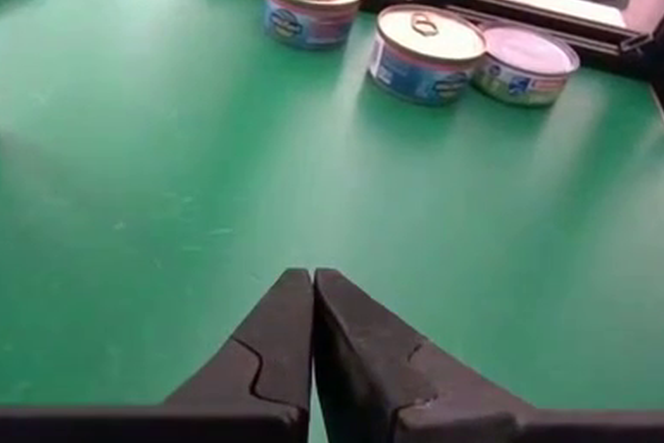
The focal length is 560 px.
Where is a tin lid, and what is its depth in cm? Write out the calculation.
Position in the image: (423, 30)
Opposite edges: (379, 16), (484, 51)
Span in pixels = √((484 - 379)² + (51 - 16)²) = 111 px
Physical span ≈ 8.7 cm
Depth = focal length × physical span / span in pixels = 560 × 8.7 / 111 = 43.9 cm
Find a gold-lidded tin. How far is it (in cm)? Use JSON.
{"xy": [530, 64], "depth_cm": 44.6}
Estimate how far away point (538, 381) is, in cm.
26.8
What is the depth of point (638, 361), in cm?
28.4
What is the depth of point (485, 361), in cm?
27.4
